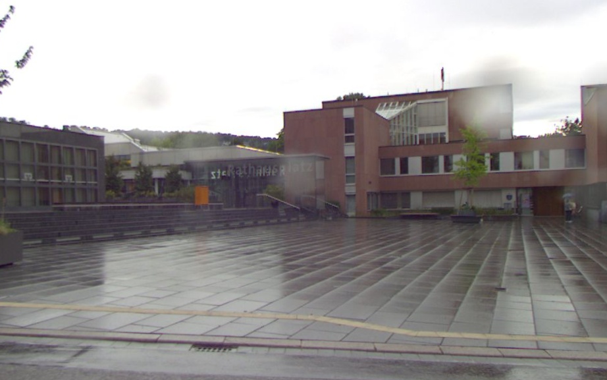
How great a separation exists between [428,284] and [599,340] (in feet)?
15.2

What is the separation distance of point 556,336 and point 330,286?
14.7 ft

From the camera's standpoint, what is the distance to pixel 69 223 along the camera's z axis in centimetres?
2291

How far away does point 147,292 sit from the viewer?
34.8ft

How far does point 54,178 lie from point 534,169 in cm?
4364

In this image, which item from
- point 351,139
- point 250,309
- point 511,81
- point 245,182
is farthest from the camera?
point 511,81

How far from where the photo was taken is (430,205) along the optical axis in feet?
209

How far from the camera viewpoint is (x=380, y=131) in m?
64.7

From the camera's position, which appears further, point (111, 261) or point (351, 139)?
point (351, 139)

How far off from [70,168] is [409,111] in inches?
2040

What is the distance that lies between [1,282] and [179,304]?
3.73m

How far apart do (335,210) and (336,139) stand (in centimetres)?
633

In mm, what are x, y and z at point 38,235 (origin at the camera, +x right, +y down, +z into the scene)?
(-8511, 1391, 20152)

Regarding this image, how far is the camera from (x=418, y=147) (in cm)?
6335

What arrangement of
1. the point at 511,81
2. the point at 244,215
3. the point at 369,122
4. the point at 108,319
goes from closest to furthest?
the point at 108,319, the point at 244,215, the point at 369,122, the point at 511,81

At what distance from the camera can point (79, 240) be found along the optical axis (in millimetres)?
21642

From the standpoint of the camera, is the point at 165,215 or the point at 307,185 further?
the point at 307,185

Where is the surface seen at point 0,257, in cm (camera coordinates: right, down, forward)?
(-651, 138, 1338)

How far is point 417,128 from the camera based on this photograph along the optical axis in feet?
244

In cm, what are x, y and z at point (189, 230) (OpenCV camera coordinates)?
(-508, 172, 2868)

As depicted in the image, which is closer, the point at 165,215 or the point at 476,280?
the point at 476,280

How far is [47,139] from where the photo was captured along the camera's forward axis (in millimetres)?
30546

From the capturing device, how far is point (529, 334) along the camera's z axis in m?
8.45
